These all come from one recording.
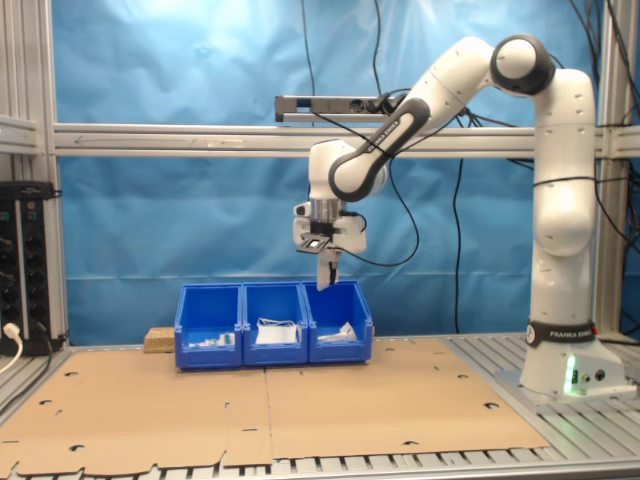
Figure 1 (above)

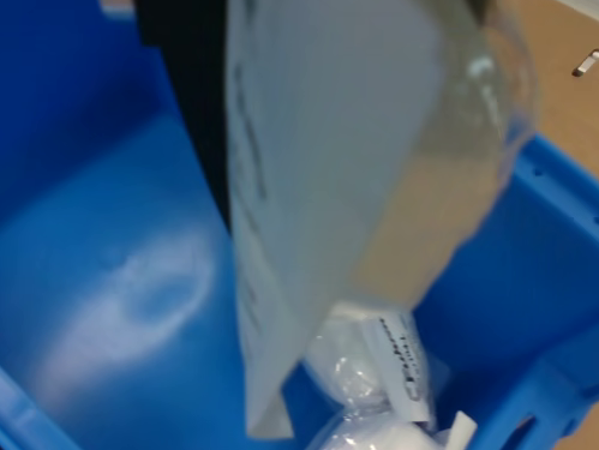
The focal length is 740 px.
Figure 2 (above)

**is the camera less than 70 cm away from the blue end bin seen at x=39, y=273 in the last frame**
Yes

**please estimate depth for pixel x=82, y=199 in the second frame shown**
Close to 30.9 cm.

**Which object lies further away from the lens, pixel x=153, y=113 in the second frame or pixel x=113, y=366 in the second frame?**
Pixel x=153, y=113 in the second frame lies farther out.

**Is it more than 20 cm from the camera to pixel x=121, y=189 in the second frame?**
Yes

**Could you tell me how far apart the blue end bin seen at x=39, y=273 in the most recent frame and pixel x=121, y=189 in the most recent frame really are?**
It comes to 5.0 cm.

